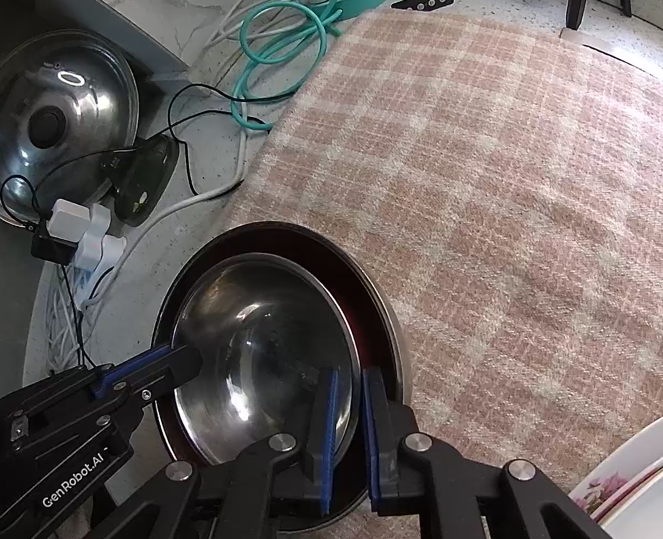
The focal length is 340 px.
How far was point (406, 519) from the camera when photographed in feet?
0.503

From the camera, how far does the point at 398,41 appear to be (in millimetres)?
236

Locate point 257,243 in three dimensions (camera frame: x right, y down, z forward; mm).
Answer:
(-35, -12, 153)

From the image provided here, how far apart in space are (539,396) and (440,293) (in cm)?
8.1

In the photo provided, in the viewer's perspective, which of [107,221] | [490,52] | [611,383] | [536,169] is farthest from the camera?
[107,221]

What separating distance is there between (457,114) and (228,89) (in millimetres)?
309

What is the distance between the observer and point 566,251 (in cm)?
15.0

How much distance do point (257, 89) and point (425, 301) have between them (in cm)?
31.5

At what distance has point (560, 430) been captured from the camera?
131 mm

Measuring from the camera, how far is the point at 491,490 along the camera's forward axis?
2.29 inches

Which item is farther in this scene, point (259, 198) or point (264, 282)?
point (259, 198)

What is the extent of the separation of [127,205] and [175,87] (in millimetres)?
189

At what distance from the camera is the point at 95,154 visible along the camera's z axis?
40.1cm

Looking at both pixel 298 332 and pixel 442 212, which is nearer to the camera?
pixel 298 332

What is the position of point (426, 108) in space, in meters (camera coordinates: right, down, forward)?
(0.064, -0.113, 0.208)

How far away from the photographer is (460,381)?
16.3 centimetres

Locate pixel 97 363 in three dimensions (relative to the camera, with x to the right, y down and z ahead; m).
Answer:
(-0.333, 0.125, 0.376)

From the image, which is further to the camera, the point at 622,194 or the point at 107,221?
the point at 107,221

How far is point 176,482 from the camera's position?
5.9cm

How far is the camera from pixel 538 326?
0.151 m

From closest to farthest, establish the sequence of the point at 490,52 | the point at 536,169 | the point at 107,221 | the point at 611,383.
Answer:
the point at 611,383 < the point at 536,169 < the point at 490,52 < the point at 107,221

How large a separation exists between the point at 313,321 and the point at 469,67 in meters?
0.213

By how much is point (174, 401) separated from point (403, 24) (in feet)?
1.104
